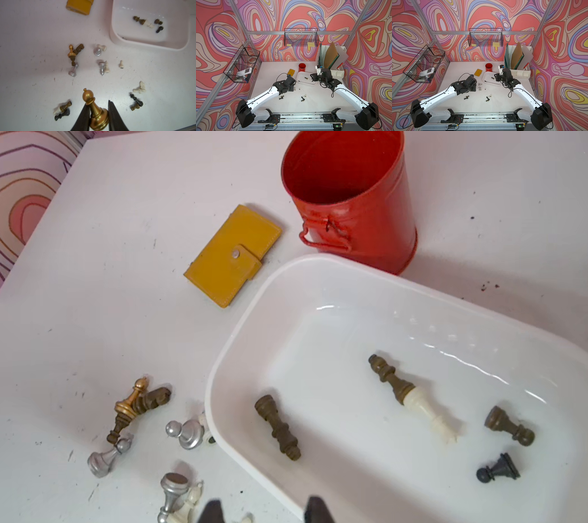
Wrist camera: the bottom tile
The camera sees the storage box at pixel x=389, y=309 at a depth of 0.316 m.
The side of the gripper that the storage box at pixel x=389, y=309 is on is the right.
